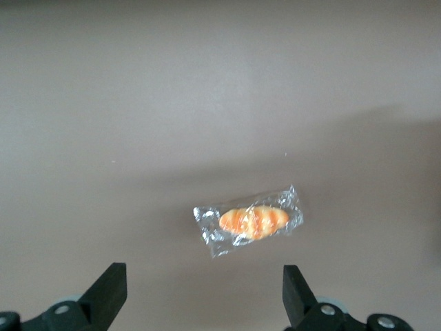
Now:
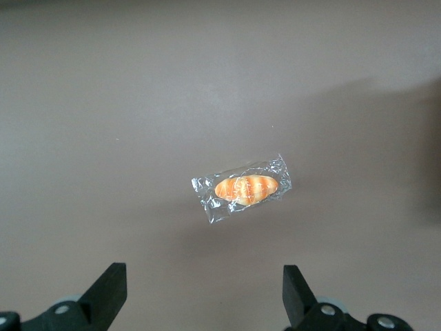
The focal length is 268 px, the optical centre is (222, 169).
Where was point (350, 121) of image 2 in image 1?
[371, 152]
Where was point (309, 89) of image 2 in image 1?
[329, 116]
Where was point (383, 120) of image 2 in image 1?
[407, 152]
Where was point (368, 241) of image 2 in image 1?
[381, 280]
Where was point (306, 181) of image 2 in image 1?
[318, 214]
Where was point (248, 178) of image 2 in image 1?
[256, 211]
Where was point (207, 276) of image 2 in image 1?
[205, 311]
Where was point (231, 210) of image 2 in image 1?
[236, 244]
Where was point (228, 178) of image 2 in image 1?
[234, 208]
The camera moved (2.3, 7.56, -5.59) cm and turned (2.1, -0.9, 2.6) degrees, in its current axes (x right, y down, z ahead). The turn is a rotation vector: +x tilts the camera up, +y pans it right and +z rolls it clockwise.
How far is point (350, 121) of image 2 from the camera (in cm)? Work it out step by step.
In image 1: (371, 152)
Lens distortion: small
Corrected for the turn = (371, 152) rotated by (-2.1, 0.9, -2.6) degrees = (376, 155)
Parallax in y = 155 - 121 = 34 px
Pixels from centre = 155 - 169 = -14 px
Depth = (focal length * move down - pixels from centre * move ahead) / parallax = (268 * 7.56 - (-14) * (-5.59)) / 34 = (2026.08 - 78.26) / 34 = 1947.82 / 34 = 57.3 cm
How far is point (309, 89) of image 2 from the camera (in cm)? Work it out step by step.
In image 1: (329, 116)
Lens distortion: small
Corrected for the turn = (329, 116) rotated by (-2.1, 0.9, -2.6) degrees = (331, 121)
Parallax in y = 121 - 89 = 32 px
Pixels from centre = 121 - 169 = -48 px
Depth = (focal length * move down - pixels from centre * move ahead) / parallax = (268 * 7.56 - (-48) * (-5.59)) / 32 = (2026.08 - 268.32) / 32 = 1757.76 / 32 = 54.9 cm
